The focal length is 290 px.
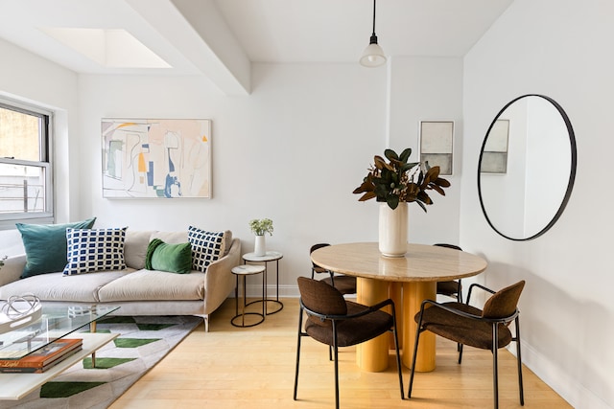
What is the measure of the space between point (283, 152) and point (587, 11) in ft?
8.52

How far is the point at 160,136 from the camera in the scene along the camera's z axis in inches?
132

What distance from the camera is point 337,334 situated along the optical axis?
5.23 feet

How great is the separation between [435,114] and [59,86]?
4.15 m

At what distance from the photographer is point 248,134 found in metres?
3.40

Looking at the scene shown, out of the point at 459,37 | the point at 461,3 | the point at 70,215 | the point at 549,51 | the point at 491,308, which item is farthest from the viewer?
the point at 70,215

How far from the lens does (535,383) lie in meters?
1.92

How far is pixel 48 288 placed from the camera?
8.04 feet

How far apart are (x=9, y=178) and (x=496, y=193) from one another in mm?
4702

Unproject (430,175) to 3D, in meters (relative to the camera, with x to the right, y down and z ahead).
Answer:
(0.82, -0.19, 1.93)

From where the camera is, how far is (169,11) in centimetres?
181

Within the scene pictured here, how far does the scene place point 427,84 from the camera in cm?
316

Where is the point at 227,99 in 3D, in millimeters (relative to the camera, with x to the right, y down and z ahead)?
(-923, -1231, 3398)

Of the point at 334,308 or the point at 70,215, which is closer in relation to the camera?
the point at 334,308

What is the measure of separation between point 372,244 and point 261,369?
130 cm

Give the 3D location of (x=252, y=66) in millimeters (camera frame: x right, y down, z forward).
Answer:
(-622, -1586, 3346)

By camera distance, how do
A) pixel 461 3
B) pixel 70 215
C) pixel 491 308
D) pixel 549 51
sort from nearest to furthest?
pixel 491 308
pixel 549 51
pixel 461 3
pixel 70 215

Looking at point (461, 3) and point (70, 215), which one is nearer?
point (461, 3)

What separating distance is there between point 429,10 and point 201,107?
8.20 feet

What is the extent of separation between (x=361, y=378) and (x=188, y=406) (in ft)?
3.60

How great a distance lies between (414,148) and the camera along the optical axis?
3182 mm

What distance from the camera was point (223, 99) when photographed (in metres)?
3.40

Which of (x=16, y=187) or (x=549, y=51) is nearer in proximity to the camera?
(x=549, y=51)
